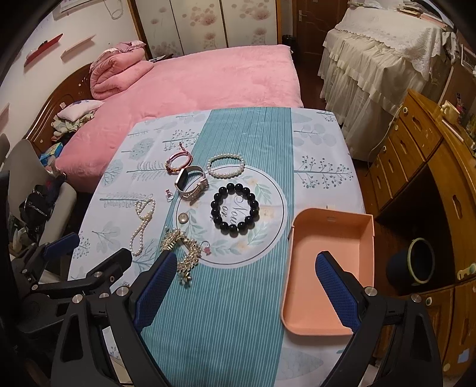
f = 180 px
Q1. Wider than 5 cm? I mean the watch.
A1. yes

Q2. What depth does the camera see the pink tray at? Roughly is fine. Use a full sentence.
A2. From the viewpoint of this photo, the pink tray is 27 cm away.

